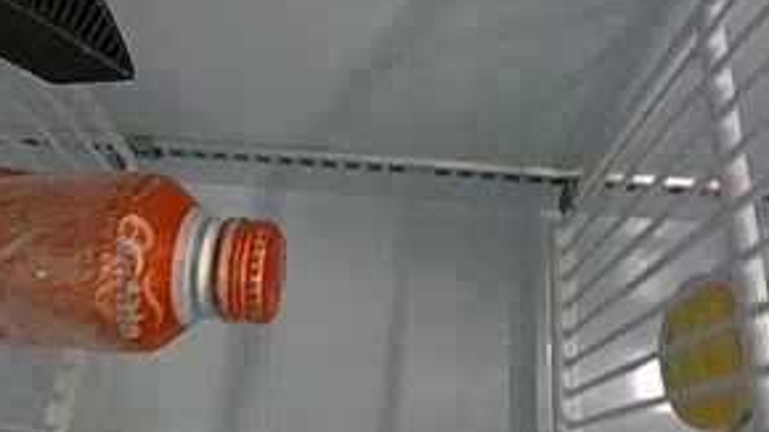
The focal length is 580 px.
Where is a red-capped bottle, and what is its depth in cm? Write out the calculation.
Pixel: (57, 261)
Edge pixels: (79, 344), (87, 175)
Size in the image = √((87 - 79)² + (344 - 175)²) = 169 px
True size ≈ 5.8 cm
Distance = focal length × true size / size in the image = 580 × 5.8 / 169 = 19.9 cm
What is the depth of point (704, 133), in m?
0.197
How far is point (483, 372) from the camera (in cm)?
35.3
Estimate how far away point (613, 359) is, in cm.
33.3
